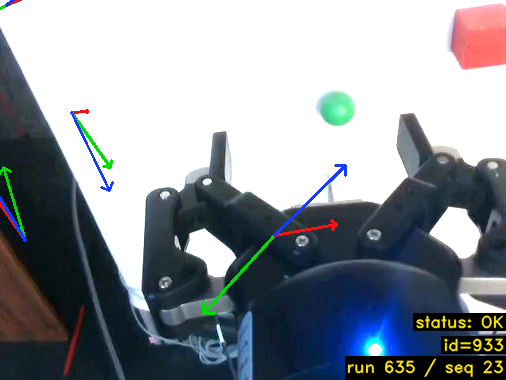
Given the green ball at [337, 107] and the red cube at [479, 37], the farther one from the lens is the green ball.
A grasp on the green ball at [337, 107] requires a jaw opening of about 4.2 centimeters.
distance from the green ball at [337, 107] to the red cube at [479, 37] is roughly 16.5 centimeters
